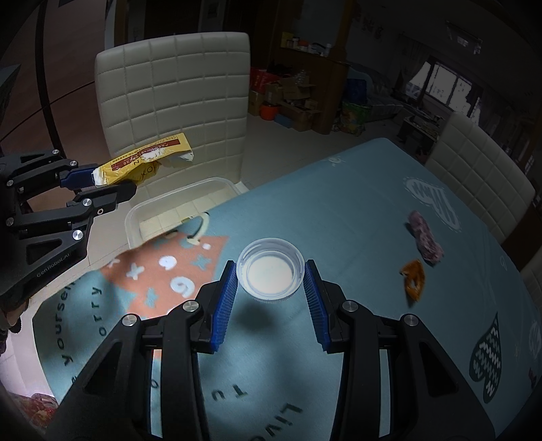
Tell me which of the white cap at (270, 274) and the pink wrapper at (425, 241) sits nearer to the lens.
the white cap

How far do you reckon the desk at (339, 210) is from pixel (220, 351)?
215 millimetres

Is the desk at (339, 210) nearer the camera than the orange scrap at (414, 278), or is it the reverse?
the orange scrap

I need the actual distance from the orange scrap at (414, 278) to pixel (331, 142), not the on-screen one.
2128 millimetres

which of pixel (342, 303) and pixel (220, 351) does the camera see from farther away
pixel (220, 351)

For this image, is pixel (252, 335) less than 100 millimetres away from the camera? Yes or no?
no

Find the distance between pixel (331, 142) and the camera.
2070 millimetres

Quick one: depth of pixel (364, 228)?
252 millimetres

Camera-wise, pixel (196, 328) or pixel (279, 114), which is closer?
pixel (196, 328)

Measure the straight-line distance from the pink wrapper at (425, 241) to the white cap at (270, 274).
241 millimetres

